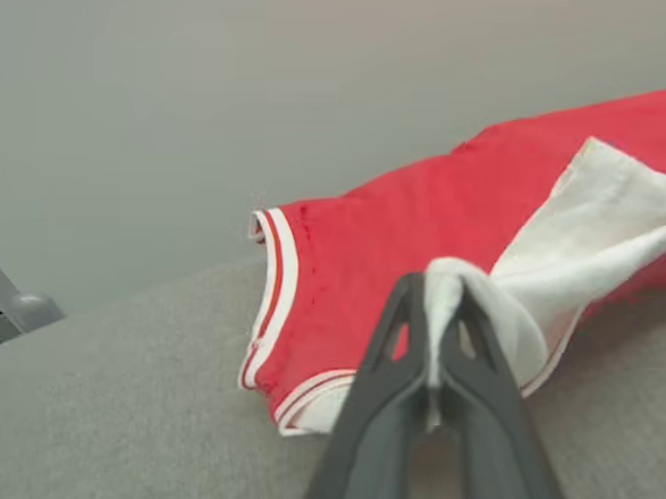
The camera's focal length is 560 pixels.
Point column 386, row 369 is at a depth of 8.1 centimetres.
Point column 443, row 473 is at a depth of 20.3 centimetres.
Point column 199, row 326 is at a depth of 32.2 centimetres.
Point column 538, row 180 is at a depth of 31.2 centimetres.
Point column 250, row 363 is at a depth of 25.0 centimetres.
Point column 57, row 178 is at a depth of 56.4 centimetres.
